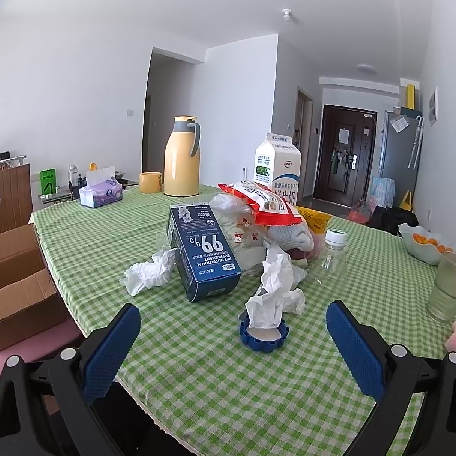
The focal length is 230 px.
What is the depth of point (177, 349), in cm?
22.2
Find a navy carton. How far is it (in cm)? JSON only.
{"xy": [204, 251], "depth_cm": 29.1}
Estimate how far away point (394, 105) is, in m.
3.22
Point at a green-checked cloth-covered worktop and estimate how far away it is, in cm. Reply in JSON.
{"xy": [197, 364], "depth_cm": 20.6}
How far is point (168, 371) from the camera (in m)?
0.19
